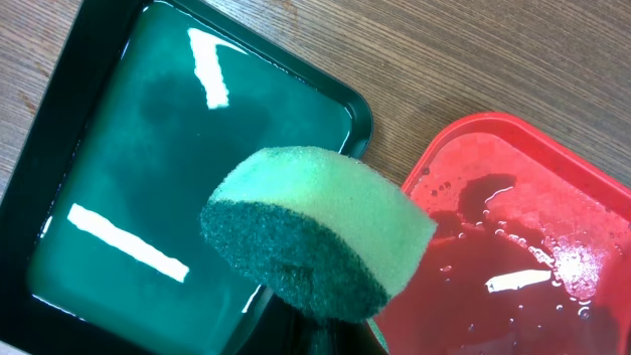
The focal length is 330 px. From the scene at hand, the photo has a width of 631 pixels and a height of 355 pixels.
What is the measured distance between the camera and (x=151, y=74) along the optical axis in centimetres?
23.1

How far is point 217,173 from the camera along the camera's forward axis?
0.799 ft

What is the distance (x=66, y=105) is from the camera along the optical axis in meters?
0.21

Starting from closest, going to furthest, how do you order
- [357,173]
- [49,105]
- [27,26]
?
[357,173] < [49,105] < [27,26]

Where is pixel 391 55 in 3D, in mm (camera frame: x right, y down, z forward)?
(54, -87, 232)

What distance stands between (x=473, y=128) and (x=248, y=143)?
162mm

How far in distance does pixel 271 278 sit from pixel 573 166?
0.819 feet

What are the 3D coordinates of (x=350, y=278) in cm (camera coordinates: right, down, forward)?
(0.7, 2.0, 6.4)

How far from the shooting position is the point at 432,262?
0.26 metres

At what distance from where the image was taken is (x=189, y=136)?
0.784 feet

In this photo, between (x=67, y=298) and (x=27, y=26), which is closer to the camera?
(x=27, y=26)

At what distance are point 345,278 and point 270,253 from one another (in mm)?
18

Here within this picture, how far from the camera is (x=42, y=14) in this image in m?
0.23

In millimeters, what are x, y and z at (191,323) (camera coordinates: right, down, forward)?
(-101, 119, 266)

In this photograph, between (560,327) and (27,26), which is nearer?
(27,26)

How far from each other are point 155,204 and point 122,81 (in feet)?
0.30

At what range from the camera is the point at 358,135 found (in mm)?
225

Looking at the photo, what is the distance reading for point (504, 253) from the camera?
25.5cm

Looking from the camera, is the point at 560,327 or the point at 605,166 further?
the point at 560,327

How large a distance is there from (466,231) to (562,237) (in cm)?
7.6

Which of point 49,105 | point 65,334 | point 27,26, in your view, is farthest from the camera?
point 65,334

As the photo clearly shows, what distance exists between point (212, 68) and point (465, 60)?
0.18 metres

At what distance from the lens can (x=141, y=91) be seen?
23.3 cm
